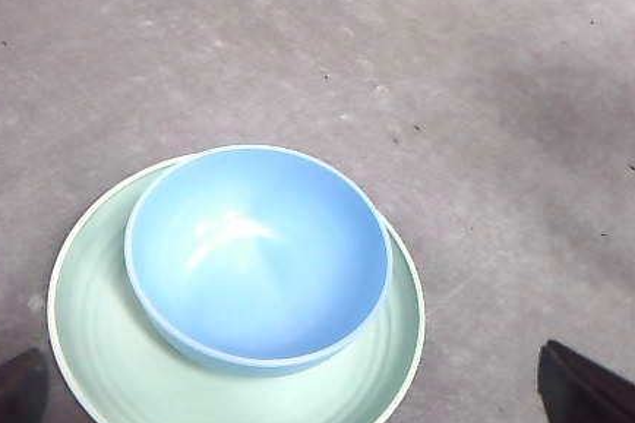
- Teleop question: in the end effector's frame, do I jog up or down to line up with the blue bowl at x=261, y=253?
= down
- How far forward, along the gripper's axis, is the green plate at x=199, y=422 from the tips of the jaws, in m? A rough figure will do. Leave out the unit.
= 0.16
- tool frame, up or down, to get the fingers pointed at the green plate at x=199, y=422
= down
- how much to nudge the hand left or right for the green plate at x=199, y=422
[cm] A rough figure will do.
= 5 to the left
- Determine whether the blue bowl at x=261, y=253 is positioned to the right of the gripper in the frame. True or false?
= false
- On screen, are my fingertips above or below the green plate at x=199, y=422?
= above
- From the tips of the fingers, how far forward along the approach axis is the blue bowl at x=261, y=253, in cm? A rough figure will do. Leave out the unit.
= 26
